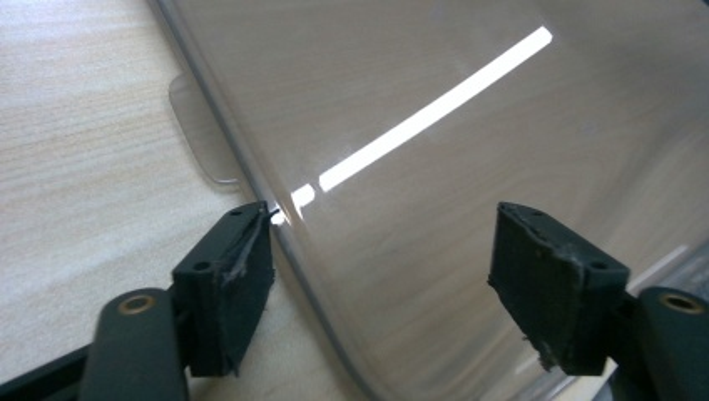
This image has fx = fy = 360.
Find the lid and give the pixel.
(x=418, y=126)

